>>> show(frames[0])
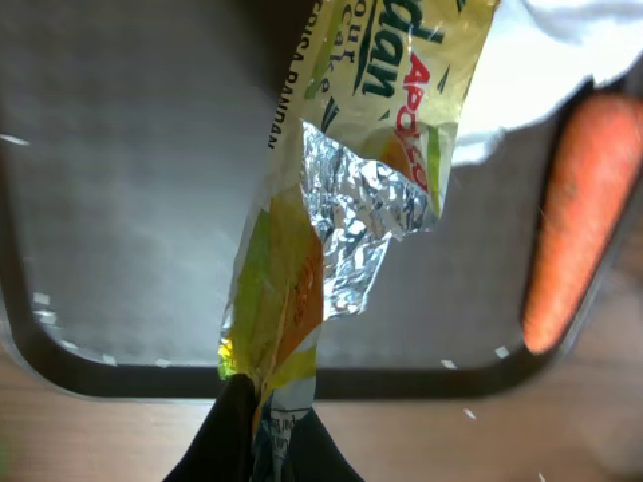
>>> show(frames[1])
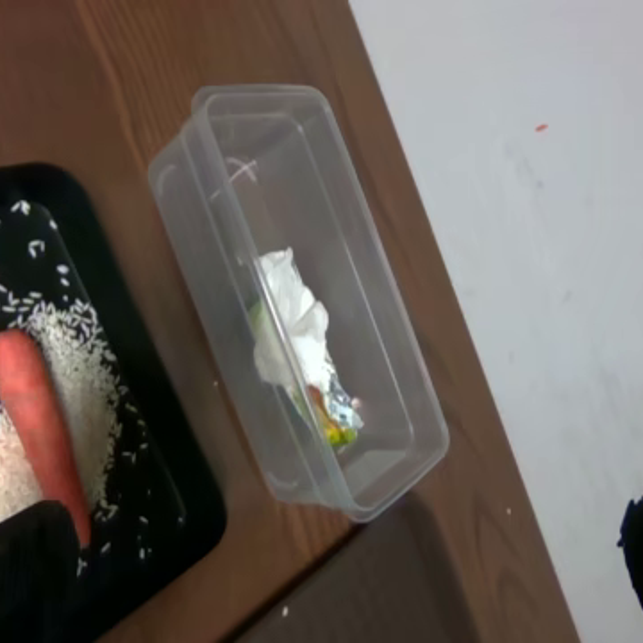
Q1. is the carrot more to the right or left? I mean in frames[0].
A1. Right

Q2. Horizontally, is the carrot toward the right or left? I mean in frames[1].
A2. Left

